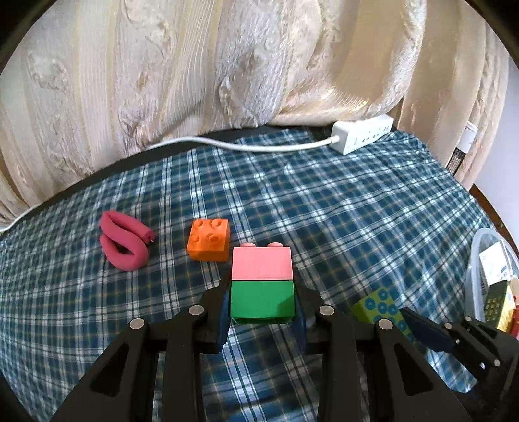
The 3D distance between the plaid cloth seen at (368, 218) and the pink block seen at (253, 264) comes to 15.0 cm.
The estimated width of the orange block seen at (208, 243) is 3.3 cm.
The estimate for the length of the pink block seen at (253, 264) is 3.1 cm.
Seen from the camera, the plaid cloth seen at (368, 218) lies at a depth of 19.0 cm.
